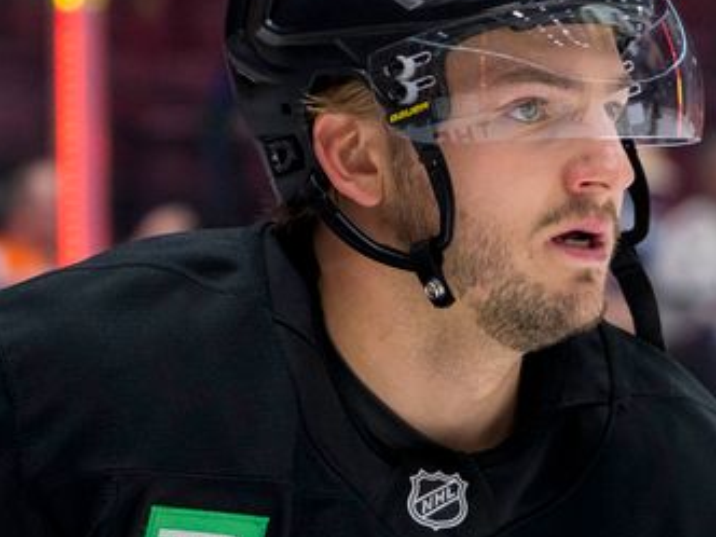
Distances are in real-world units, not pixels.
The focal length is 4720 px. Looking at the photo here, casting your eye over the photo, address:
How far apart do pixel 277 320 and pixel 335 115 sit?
194 mm

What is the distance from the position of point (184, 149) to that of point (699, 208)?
128 cm

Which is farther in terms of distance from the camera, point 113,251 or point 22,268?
point 22,268

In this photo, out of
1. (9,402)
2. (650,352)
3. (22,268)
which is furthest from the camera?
(22,268)

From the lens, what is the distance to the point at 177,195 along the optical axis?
8769 mm

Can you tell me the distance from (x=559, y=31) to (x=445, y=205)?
0.14 meters

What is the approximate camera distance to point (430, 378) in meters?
3.14

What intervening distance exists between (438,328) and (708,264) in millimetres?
6364

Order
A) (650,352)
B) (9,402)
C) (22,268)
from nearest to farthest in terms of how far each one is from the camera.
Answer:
1. (9,402)
2. (650,352)
3. (22,268)

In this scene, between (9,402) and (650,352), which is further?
(650,352)

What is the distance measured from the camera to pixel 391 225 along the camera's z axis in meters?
3.21

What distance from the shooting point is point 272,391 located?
119 inches

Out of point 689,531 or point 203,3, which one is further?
point 203,3

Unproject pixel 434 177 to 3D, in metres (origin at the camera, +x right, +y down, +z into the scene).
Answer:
(0.05, -0.06, 3.09)

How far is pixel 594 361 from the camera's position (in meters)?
3.26

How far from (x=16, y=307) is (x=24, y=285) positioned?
59 mm

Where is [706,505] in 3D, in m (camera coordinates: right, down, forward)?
(0.24, 0.16, 3.22)

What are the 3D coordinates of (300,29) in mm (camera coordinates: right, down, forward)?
(-38, -159, 3133)

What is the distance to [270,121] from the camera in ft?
10.7

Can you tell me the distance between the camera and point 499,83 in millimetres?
3064

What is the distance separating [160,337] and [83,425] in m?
0.13

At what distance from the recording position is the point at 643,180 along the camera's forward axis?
3.20m

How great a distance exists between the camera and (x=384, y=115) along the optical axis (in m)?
3.12
